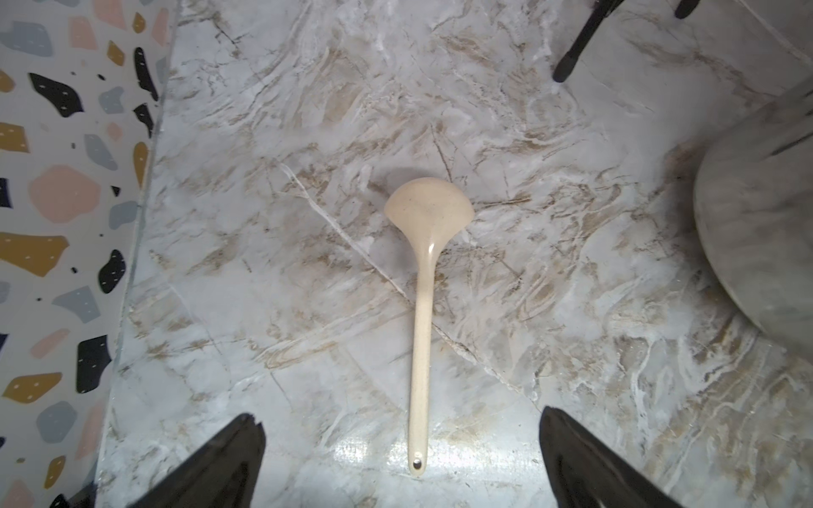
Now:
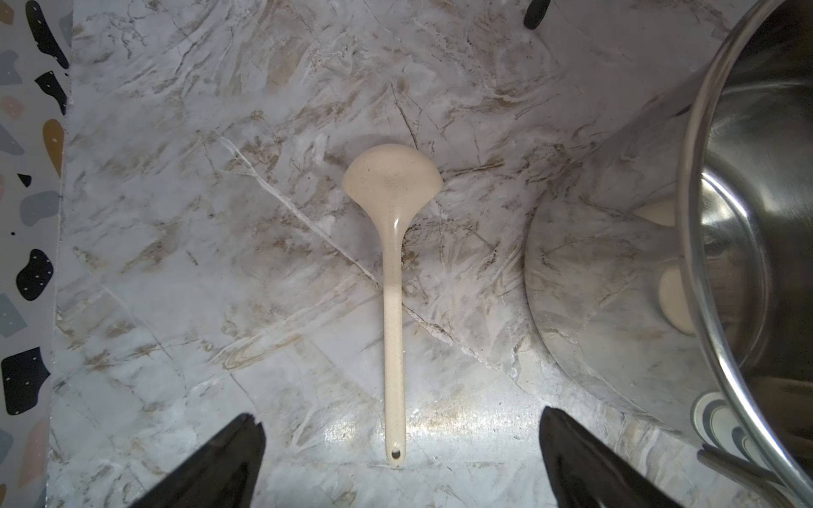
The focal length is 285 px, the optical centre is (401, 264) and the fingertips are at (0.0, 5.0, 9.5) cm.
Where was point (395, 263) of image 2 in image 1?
[428, 282]
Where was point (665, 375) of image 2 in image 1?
[685, 405]
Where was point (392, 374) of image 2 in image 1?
[418, 386]
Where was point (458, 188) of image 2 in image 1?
[487, 218]
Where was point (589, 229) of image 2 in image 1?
[610, 263]
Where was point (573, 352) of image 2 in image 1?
[593, 380]
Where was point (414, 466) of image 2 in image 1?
[434, 478]
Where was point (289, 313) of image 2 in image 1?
[327, 322]
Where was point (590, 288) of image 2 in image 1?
[609, 318]
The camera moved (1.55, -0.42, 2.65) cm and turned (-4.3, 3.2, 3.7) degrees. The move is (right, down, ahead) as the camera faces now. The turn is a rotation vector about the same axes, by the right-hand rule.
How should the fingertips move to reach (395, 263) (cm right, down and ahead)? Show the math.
In image 1: (428, 282)
Lens distortion: small
With the camera's turn undone = (428, 282) rotated by (4.3, -3.2, -3.7) degrees = (412, 259)
Disparity in x = 412 - 395 = 17 px
Pixels from centre = 412 - 401 = 11 px
Depth = (focal length * move right - pixels from centre * move ahead) / disparity = (285 * 1.55 - 11 * 2.65) / 17 = (441.75 - 29.15) / 17 = 412.6 / 17 = 24.3 cm
Right of the camera = (x - centre x) * depth / focal length = (395 - 401) * 24.3 / 285 = -0.5 cm
Down from the camera = (y - centre y) * depth / focal length = (263 - 264) * 24.3 / 285 = -0.1 cm
From the fingertips = (right, down, depth) - fingertips = (-0.5, -0.1, 24.3) - (0.0, 5.0, 9.5) = (-0.5, -5.1, 14.8) cm
Is that point where the fingertips would close? no
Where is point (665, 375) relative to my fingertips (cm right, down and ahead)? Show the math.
In image 1: (685, 405)
Lens distortion: small, but non-square pixels can throw off triangulation
Depth ≈ 14.8 cm
Right of the camera ≈ 13.7 cm
Down from the camera ≈ 5.4 cm
From the fingertips = (right, down, depth) - fingertips = (13.7, 5.4, 14.8) - (0.0, 5.0, 9.5) = (13.7, 0.4, 5.3) cm
Is that point where the fingertips would close? no
